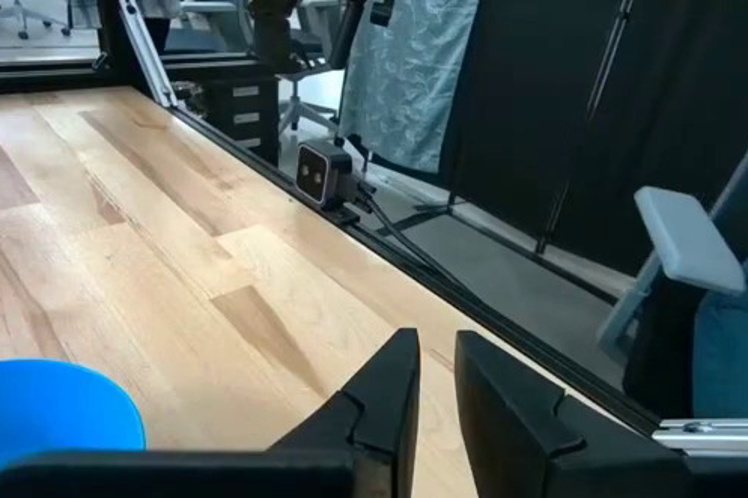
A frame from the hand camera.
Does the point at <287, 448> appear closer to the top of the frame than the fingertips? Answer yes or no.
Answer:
No
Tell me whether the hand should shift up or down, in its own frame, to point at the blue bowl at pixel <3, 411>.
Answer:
Down
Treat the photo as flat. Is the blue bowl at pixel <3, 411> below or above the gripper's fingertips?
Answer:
Below
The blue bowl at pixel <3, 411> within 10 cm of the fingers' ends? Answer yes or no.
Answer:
No
